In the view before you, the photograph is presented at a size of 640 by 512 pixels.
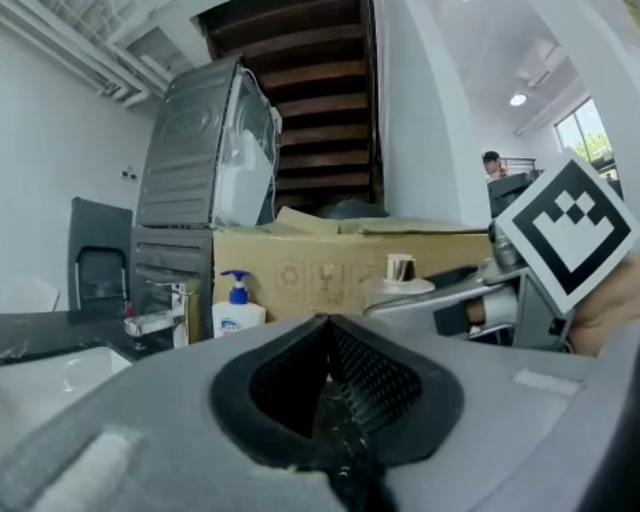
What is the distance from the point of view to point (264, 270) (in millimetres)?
347

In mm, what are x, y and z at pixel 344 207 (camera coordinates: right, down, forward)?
(154, -300, 1247)

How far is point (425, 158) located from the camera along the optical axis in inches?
28.19

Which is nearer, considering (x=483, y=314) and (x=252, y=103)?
(x=483, y=314)

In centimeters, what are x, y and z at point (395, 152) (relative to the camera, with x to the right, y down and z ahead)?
(56.3, -75.0, 134.1)

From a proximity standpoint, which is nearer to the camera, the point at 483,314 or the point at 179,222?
the point at 483,314

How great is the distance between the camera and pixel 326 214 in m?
1.276

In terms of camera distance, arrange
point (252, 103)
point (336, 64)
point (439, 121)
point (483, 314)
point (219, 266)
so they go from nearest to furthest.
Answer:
point (483, 314), point (219, 266), point (439, 121), point (252, 103), point (336, 64)

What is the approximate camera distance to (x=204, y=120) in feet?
2.256

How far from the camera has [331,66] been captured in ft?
3.827

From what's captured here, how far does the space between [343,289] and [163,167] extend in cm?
94.2

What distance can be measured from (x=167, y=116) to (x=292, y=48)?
1032mm

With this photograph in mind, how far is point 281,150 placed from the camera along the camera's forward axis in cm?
186.3

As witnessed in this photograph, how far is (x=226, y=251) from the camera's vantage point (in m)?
0.365

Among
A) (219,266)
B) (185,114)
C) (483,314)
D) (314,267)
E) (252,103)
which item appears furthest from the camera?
(252,103)

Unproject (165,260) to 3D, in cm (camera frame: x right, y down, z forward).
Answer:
(-62.1, 4.1, 74.1)

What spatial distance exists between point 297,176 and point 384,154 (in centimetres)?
97.5

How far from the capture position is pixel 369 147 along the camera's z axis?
1661 mm

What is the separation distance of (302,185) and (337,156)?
53.5cm

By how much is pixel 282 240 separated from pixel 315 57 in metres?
1.640

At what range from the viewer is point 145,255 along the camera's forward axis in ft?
2.529

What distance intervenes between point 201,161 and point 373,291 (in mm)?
817

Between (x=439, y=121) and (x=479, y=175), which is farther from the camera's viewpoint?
(x=439, y=121)
